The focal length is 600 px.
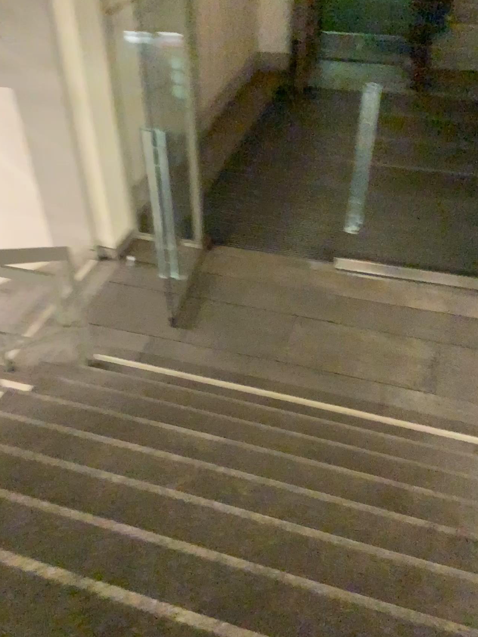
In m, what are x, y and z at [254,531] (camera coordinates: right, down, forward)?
(0.06, 0.81, 2.28)

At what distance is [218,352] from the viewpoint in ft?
14.5

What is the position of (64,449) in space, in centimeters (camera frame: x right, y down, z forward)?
(-80, 60, 274)

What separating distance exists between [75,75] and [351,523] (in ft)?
12.3

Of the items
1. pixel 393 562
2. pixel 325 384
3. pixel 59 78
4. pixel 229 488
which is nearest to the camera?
pixel 393 562

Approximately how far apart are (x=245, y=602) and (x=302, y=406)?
77.6 inches

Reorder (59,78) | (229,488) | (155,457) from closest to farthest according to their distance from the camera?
(229,488) → (155,457) → (59,78)

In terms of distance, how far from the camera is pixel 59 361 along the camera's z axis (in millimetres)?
3963

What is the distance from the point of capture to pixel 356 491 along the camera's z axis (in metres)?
2.72

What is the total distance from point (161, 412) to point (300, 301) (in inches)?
77.4

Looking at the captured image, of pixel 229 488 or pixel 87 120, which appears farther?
pixel 87 120

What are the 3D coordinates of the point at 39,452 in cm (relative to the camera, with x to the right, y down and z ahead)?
(-90, 60, 268)

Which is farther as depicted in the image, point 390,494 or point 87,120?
point 87,120

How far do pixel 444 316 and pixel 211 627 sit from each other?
3665 millimetres

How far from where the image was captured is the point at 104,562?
197 centimetres

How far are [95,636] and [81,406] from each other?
1.73 meters

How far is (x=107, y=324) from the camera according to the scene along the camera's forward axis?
4.73m

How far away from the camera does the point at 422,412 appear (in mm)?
3880

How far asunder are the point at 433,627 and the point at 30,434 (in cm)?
191

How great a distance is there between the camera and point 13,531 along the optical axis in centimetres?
208

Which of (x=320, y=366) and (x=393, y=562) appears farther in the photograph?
(x=320, y=366)

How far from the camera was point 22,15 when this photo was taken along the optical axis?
4310mm

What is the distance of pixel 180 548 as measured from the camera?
81.6 inches
